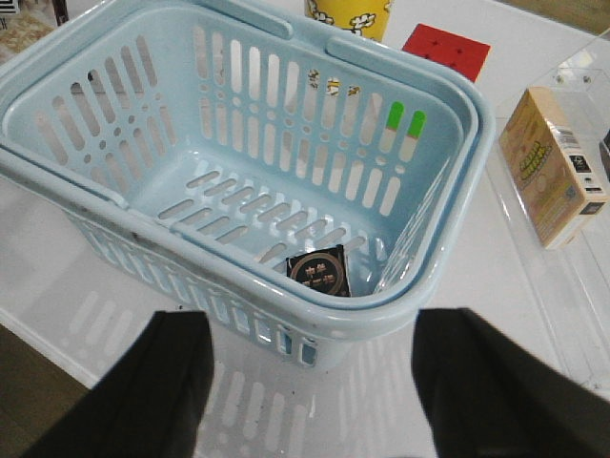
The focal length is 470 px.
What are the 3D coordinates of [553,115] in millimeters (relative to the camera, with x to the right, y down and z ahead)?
(254, -103, 480)

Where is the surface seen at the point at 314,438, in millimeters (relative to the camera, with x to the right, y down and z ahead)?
(9, 173, 371)

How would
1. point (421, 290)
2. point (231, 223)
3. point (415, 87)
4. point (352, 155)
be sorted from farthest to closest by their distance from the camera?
point (231, 223)
point (352, 155)
point (415, 87)
point (421, 290)

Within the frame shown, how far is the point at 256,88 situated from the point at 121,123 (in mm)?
125

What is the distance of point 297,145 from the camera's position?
454 millimetres

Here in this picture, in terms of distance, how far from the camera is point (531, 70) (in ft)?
2.174

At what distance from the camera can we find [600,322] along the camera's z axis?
1.465 feet

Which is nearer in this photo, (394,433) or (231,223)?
(394,433)

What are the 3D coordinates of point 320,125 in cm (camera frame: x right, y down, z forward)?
(1.7, -8.3, 42.3)

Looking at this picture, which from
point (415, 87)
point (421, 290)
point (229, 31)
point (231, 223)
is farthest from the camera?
point (231, 223)

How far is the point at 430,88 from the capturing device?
1.158 ft

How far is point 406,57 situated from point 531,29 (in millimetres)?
490

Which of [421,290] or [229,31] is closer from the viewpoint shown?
[421,290]

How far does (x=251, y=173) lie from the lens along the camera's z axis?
0.509 m

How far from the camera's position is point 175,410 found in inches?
3.16

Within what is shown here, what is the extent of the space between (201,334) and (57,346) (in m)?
0.360

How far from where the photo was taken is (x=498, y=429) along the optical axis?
74mm

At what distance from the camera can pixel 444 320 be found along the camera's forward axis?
102mm

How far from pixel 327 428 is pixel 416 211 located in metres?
0.190

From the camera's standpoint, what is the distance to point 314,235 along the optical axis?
0.471m

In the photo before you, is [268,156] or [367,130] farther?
[268,156]

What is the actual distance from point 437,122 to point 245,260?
19.9cm

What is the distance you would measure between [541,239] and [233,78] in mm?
346
